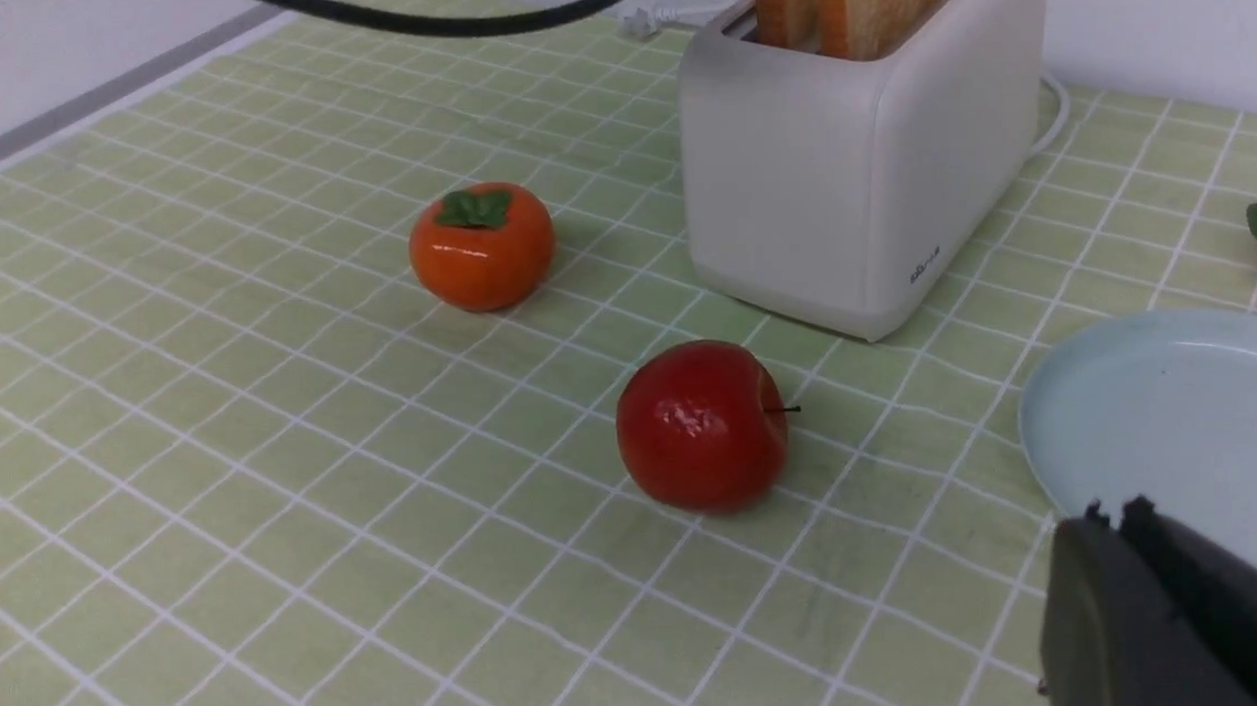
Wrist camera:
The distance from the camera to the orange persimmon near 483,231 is 23.5 in.
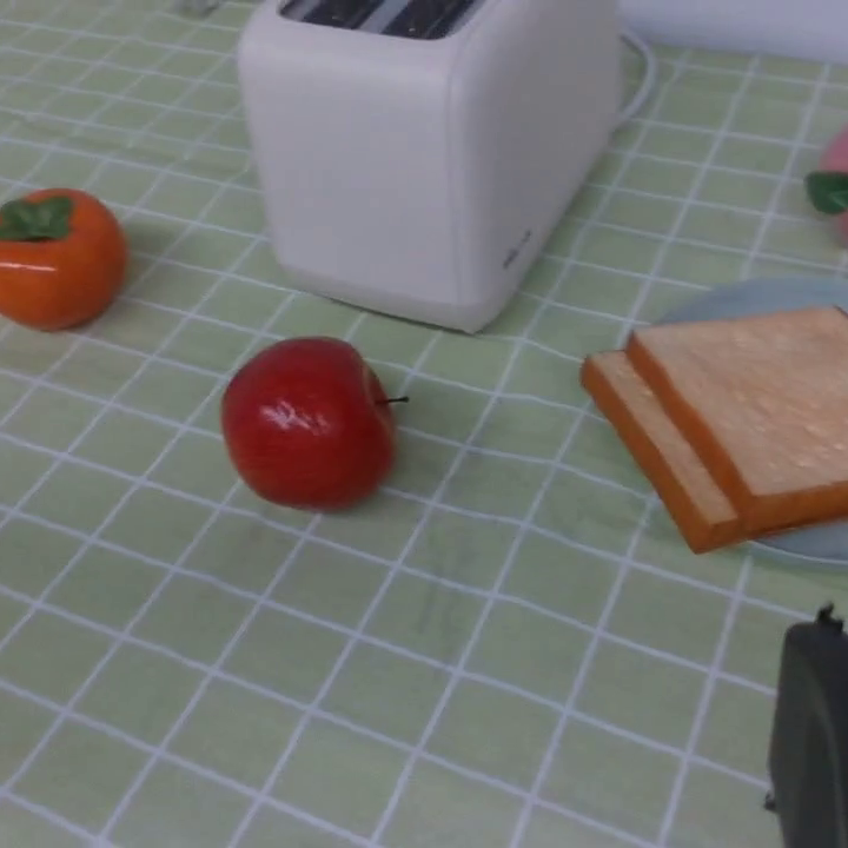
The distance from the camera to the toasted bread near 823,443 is 17.9 in.
